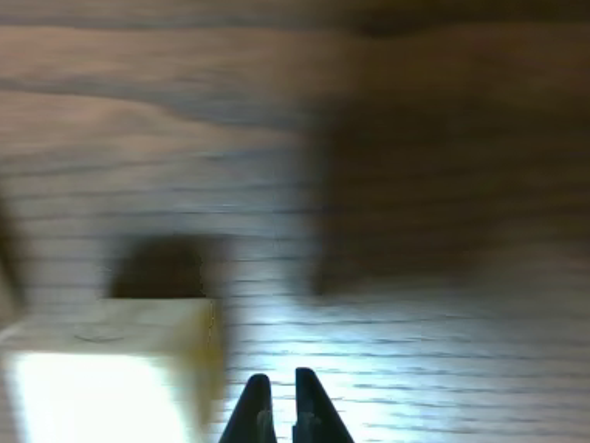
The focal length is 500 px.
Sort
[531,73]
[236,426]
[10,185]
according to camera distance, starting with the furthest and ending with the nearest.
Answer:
1. [10,185]
2. [531,73]
3. [236,426]

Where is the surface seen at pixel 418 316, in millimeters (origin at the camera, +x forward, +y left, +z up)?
(112, -27, -21)

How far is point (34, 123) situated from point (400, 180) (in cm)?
8.7

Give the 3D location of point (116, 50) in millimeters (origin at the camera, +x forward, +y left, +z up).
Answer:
(111, 40, 38)

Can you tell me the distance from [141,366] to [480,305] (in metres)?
0.072

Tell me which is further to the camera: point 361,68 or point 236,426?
point 361,68

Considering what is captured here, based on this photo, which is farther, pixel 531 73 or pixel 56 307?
pixel 56 307

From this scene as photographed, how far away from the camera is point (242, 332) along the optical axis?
4.74 inches

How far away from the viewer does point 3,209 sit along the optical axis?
4.91 inches

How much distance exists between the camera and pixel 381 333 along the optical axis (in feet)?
0.376

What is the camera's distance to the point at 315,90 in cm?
10.6

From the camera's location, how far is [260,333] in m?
0.120

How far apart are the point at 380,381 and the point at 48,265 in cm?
8.8

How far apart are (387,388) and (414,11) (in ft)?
0.267

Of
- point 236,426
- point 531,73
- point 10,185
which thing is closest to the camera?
point 236,426

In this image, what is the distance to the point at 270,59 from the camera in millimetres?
106

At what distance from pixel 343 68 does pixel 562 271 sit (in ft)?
0.201

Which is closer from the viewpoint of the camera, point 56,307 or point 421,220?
point 421,220

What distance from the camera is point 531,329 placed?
109mm

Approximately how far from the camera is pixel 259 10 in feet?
0.342

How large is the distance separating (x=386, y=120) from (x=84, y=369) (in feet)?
0.257

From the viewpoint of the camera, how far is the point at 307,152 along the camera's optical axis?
0.357 ft

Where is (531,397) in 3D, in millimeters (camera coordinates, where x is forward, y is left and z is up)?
(112, -52, -39)
